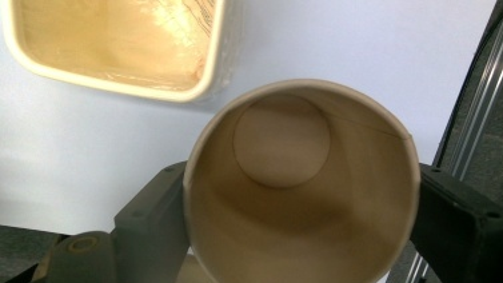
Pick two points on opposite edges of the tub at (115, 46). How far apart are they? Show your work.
Real size ~ 15.2 cm
Edge pixels: (11, 51), (216, 51)
Apparent size = 216 - 11 = 205 px
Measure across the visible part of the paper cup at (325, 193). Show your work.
Real size ~ 6.2 cm
Edge pixels: (184, 200), (418, 189)
Apparent size = sqrt((418 - 184)**2 + (200 - 189)**2) = 234 px
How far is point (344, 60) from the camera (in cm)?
36.7
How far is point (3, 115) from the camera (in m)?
0.37
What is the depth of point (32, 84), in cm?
35.9
